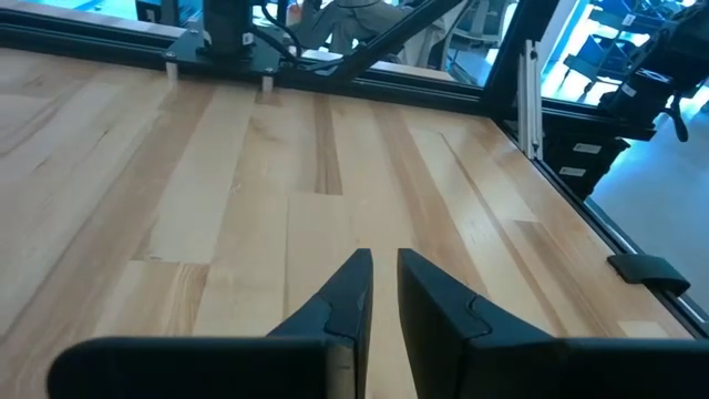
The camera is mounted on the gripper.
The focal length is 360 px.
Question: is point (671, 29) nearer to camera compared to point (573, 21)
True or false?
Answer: true

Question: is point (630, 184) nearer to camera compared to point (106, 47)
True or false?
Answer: false

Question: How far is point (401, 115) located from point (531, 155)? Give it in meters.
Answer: 0.162 metres

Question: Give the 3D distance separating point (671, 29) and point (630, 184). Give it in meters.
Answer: 2.416 metres

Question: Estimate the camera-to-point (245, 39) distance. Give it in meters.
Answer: 0.423 metres

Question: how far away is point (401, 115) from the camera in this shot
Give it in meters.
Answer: 0.448 metres

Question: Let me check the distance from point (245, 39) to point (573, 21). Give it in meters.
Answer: 4.213 metres

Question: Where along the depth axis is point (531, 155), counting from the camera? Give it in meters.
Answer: 0.423 metres

